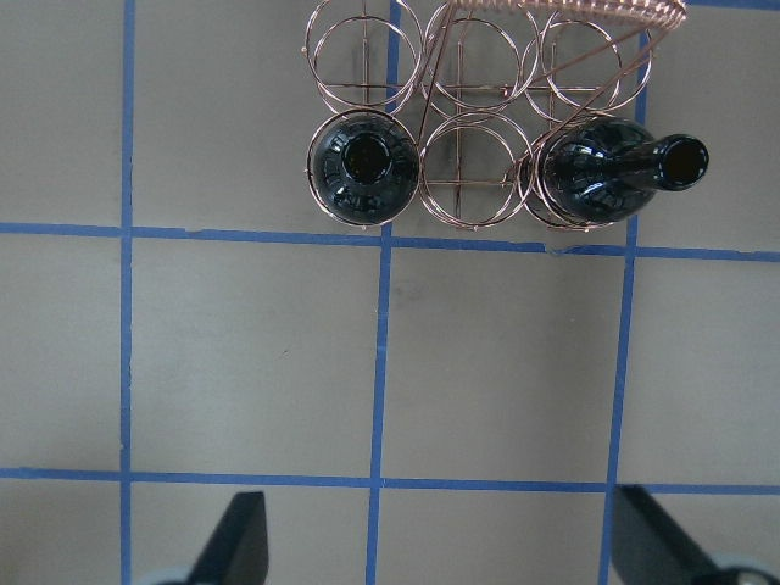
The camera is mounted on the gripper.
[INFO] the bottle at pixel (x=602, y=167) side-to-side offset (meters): 0.120 to the right
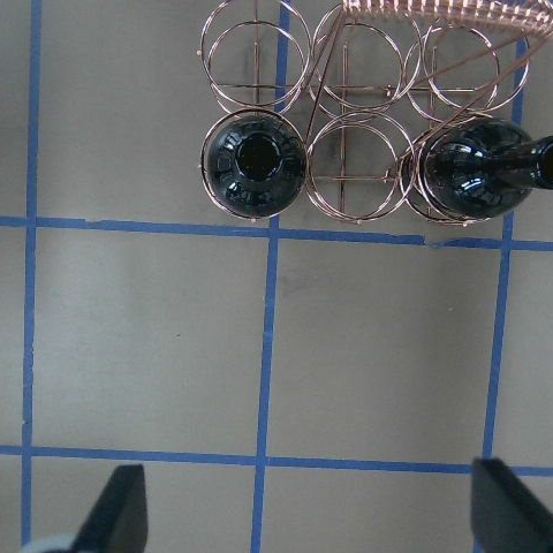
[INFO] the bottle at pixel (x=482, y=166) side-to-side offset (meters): 0.132 to the right
